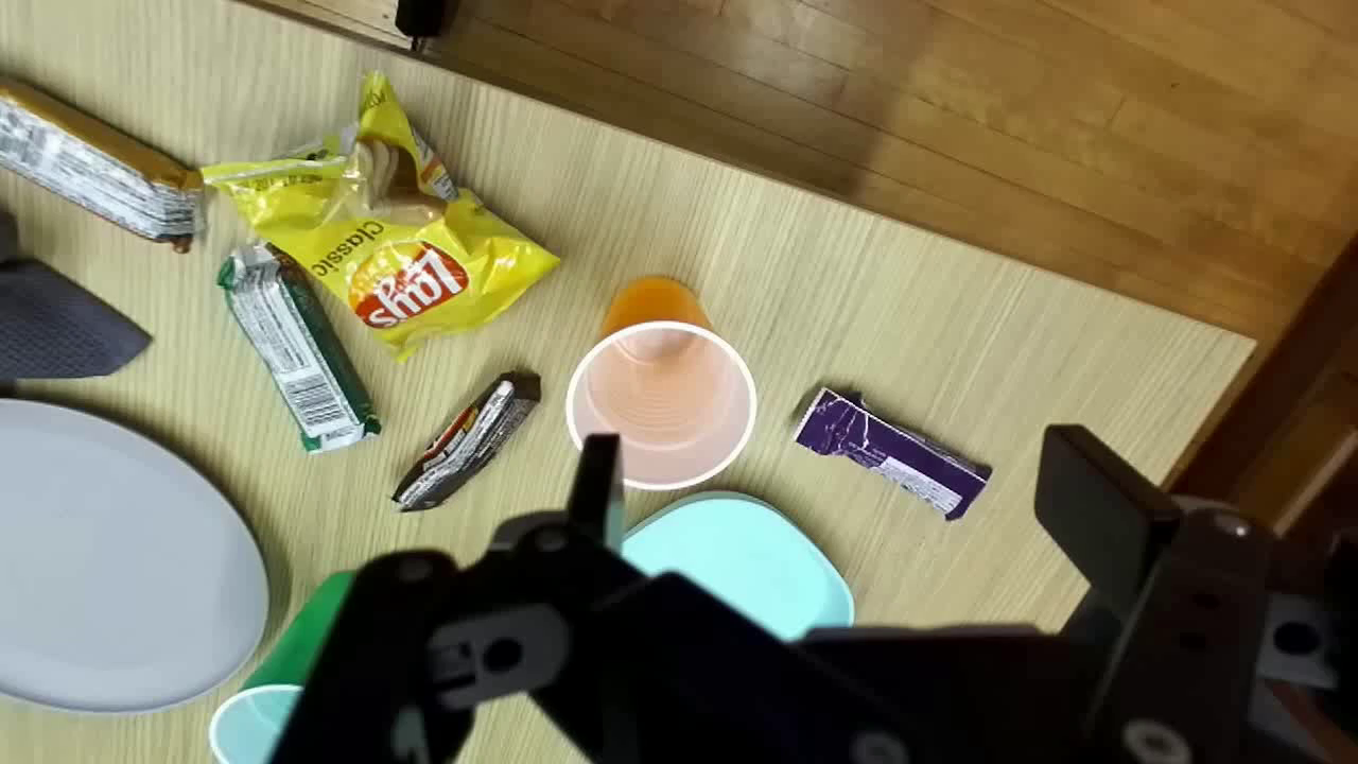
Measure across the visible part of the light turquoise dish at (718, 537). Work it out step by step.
Real size ≈ 16.1 cm
Edge pixels: (657, 514), (853, 609)
Apparent size = √((853 - 657)² + (609 - 514)²) = 218 px
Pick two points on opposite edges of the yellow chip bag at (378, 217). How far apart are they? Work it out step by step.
Real size ≈ 8.6 cm
Edge pixels: (316, 276), (439, 160)
Apparent size = √((439 - 316)² + (276 - 160)²) = 169 px
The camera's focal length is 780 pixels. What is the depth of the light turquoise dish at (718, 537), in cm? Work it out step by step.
Distance = focal length · real size / apparent size = 780 · 16.1 / 218 = 57.6 cm
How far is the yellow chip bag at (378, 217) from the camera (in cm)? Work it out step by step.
Distance = focal length · real size / apparent size = 780 · 8.6 / 169 = 39.7 cm
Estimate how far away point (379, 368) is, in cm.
48.5
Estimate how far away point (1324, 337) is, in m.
1.285
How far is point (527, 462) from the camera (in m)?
0.519
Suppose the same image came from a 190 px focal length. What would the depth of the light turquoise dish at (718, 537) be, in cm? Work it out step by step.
Distance = focal length · real size / apparent size = 190 · 16.1 / 218 = 14.0 cm
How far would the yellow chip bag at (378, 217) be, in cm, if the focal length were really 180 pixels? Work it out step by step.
Distance = focal length · real size / apparent size = 180 · 8.6 / 169 = 9.2 cm
